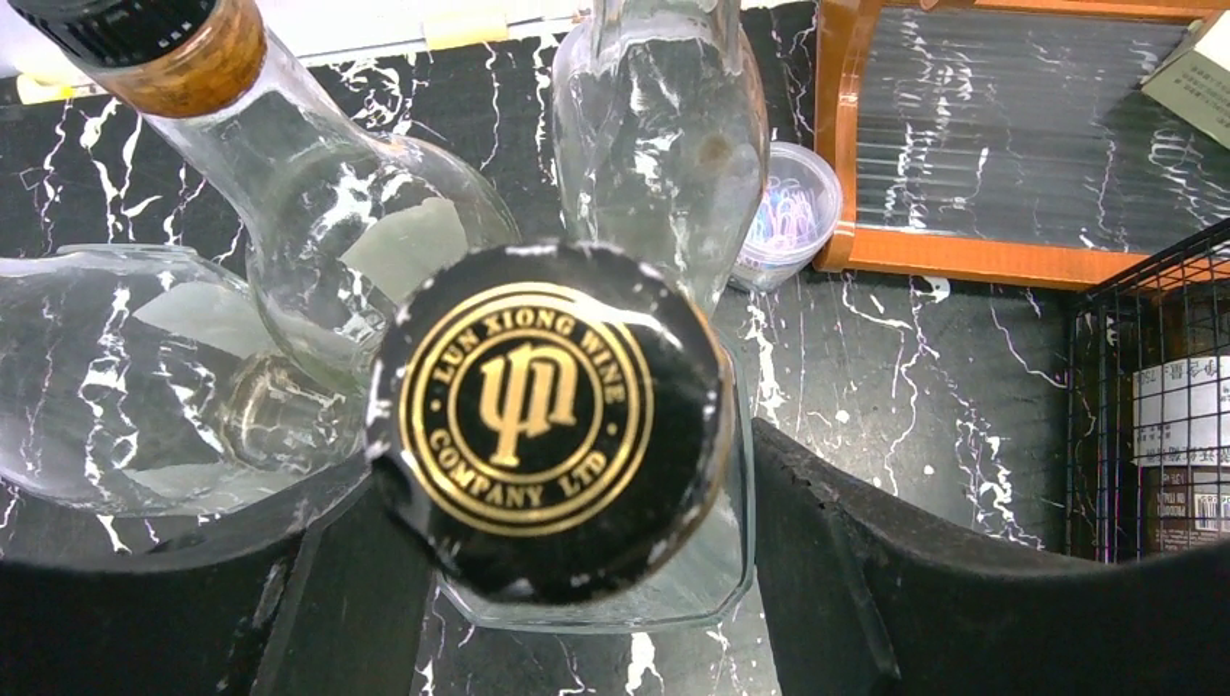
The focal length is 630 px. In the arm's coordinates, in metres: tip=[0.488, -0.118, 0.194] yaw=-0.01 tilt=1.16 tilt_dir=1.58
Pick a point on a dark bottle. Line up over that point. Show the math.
Dark bottle: at (553, 406)
Where the gripper would land: (593, 428)
Error right in the image ≈ -0.004 m
Error up in the image ≈ -0.006 m (measured in the arm's xy plane; from this camera angle, the point appears above the landing spot)
Image right, in the arm's axes = (cos(yaw), sin(yaw)) = (cos(-0.01), sin(-0.01)) = (1.000, -0.010)
Image up, in the arm's axes = (-sin(yaw), cos(yaw)) = (0.010, 1.000)
Move = error right · image right + error up · image up = -0.004 · (1.000, -0.010) + (-0.006) · (0.010, 1.000) = (-0.004, -0.006) m
Target = tip + move = (0.488, -0.118) + (-0.004, -0.006) = (0.484, -0.124) m
Length of the move = √((-0.004)² + (-0.006)²) = 0.007 m
Lined up before moving (within 0.02 m)? 0.007 < 0.02, so yes
